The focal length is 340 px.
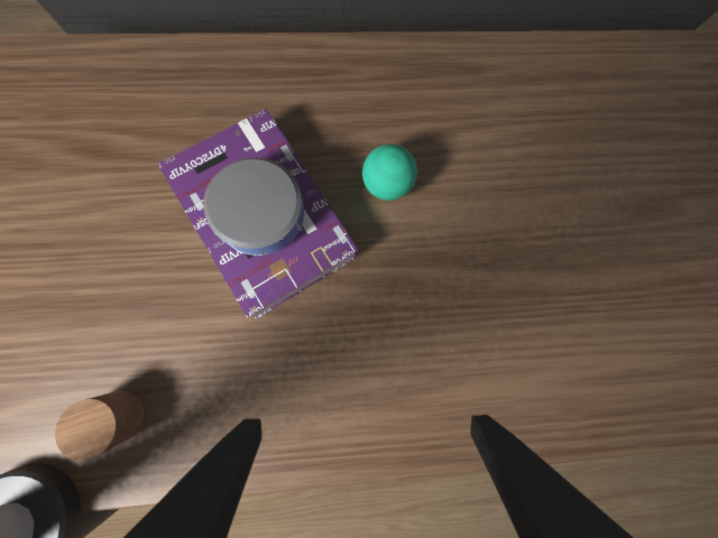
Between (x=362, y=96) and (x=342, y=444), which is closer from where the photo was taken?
(x=342, y=444)

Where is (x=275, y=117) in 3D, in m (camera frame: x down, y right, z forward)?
(-0.175, -0.096, 0.387)

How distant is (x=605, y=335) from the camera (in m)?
0.36

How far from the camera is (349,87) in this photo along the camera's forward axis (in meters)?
0.40

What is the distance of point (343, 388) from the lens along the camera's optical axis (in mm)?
337

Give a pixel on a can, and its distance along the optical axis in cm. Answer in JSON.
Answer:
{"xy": [255, 206], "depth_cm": 29.2}

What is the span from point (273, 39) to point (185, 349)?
1.211ft

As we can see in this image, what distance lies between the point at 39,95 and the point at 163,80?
5.23 inches

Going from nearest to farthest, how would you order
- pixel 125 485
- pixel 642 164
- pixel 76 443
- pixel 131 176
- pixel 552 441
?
pixel 76 443, pixel 125 485, pixel 552 441, pixel 131 176, pixel 642 164

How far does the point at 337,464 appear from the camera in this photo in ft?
1.06

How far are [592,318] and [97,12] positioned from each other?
38.49 inches

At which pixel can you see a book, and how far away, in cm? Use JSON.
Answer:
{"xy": [279, 266], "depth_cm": 31.9}

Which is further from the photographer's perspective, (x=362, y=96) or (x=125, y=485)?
(x=362, y=96)

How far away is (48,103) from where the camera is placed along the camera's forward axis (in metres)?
0.37

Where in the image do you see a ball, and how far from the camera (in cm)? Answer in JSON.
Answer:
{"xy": [389, 172], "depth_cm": 32.4}

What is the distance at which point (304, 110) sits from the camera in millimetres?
390

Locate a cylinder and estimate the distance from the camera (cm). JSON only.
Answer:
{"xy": [98, 424], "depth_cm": 28.0}

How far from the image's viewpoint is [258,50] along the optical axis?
1.316 ft

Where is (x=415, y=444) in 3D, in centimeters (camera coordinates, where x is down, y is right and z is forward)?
(17.3, 5.6, 33.1)

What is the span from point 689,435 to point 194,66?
67.4cm

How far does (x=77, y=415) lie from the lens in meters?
0.28
